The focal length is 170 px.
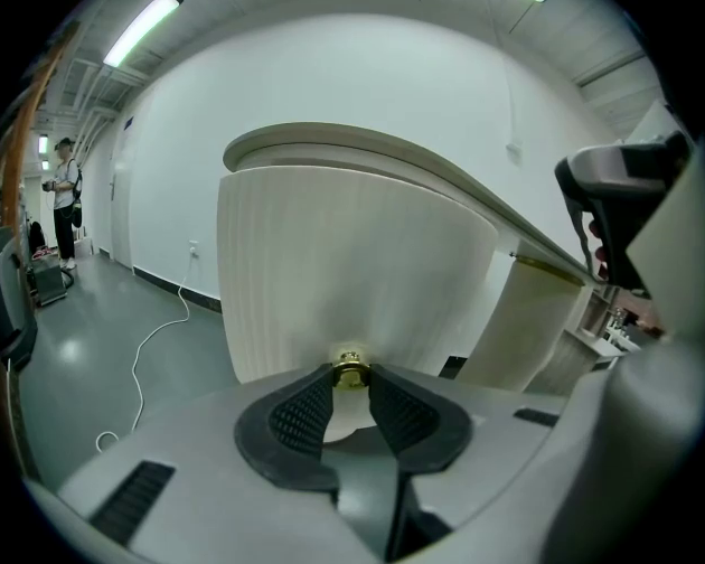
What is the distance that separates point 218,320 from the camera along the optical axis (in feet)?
3.092

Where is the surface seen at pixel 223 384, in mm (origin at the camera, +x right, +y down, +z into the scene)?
(-625, 497, 624)

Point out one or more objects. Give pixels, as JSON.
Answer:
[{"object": "person", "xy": [63, 204]}, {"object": "small brass knob", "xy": [349, 369]}]

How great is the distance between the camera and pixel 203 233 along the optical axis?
33.33 inches

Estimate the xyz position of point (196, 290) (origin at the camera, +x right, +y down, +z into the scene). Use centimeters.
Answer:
(-114.7, 6.1, 97.9)

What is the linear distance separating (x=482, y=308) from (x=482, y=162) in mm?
769

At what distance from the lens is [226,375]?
26.19 inches

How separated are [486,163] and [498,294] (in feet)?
2.299

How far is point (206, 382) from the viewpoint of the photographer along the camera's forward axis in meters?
0.601

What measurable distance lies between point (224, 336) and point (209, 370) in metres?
0.241

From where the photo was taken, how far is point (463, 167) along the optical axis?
0.627 metres

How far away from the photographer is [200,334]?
0.815 meters

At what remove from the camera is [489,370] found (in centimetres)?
51.1

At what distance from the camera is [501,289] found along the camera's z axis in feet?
2.523
